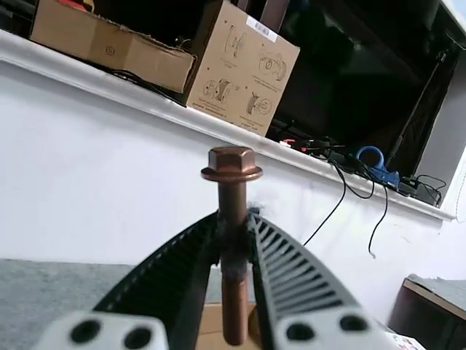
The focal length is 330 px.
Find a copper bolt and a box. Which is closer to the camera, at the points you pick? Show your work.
Copper bolt: at (231, 164), depth ≈ 10.8 cm
Box: at (68, 29), depth ≈ 37.6 cm
Compare the depths: 10.8 < 37.6
Answer: copper bolt
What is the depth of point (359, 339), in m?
0.07
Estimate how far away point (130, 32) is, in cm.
39.6
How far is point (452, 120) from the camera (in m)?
1.05
